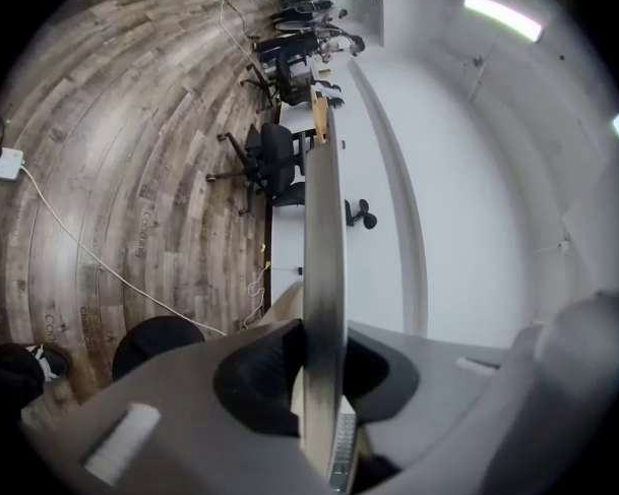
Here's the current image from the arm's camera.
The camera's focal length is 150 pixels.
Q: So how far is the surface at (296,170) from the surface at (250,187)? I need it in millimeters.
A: Roughly 666 mm.
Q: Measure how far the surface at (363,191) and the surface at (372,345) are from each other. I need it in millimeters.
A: About 1533 mm.
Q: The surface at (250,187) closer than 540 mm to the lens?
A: No
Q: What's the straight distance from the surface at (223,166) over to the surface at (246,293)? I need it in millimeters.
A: 1039 mm
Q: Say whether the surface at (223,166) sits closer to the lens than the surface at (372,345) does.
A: No
